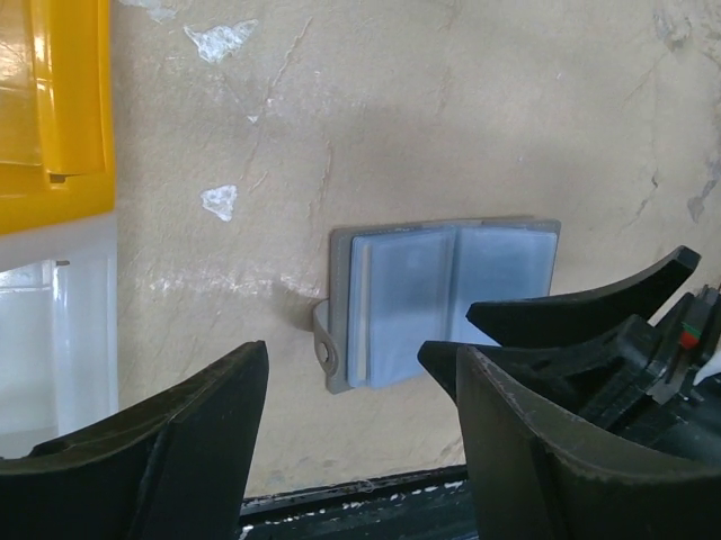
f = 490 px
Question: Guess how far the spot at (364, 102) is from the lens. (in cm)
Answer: 25.1 cm

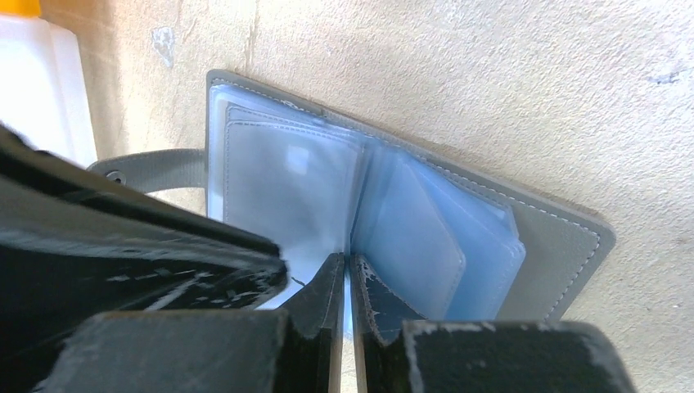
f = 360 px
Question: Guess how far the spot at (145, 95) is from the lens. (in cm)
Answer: 18.5 cm

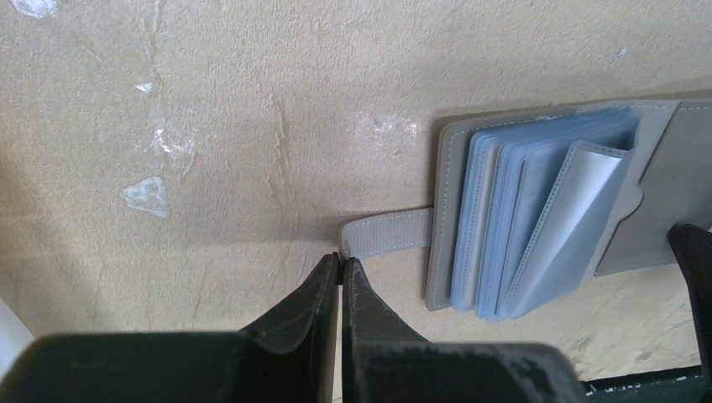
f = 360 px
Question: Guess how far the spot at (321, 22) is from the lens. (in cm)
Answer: 11.5 cm

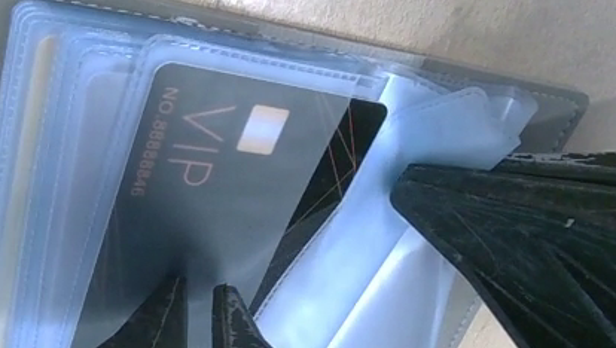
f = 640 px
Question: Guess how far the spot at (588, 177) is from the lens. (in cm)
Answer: 14.1 cm

